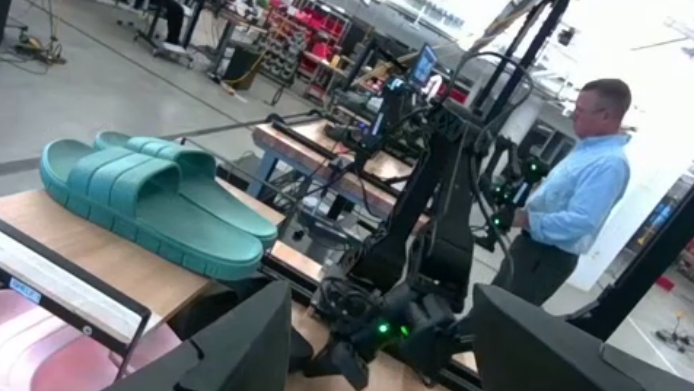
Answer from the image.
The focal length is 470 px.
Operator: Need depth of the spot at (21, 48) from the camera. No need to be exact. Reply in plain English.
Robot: Somewhere near 3.6 m.
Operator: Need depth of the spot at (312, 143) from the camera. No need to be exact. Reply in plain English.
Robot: Somewhere near 1.9 m.
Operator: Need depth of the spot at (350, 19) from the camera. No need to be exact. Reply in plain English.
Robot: Somewhere near 4.9 m.
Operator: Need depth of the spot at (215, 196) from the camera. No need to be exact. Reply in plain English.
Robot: Somewhere near 0.6 m.
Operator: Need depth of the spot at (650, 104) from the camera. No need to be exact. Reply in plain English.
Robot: Somewhere near 4.3 m.
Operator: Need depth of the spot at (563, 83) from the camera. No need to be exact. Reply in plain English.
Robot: Somewhere near 4.6 m.
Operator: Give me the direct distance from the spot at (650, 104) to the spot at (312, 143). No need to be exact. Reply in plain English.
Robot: Looks like 3.8 m.
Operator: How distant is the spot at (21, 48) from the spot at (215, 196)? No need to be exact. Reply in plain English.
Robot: My estimate is 4.0 m.
